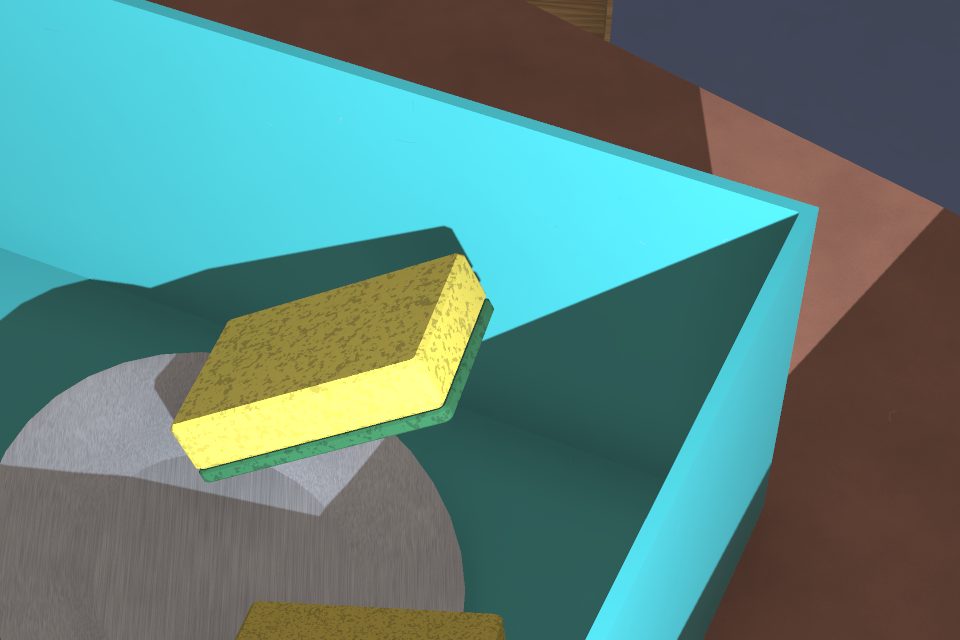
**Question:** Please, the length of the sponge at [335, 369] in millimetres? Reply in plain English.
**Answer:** That's around 123 millimetres.

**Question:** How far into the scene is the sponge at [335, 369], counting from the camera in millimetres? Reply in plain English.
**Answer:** Its depth is about 794 millimetres.

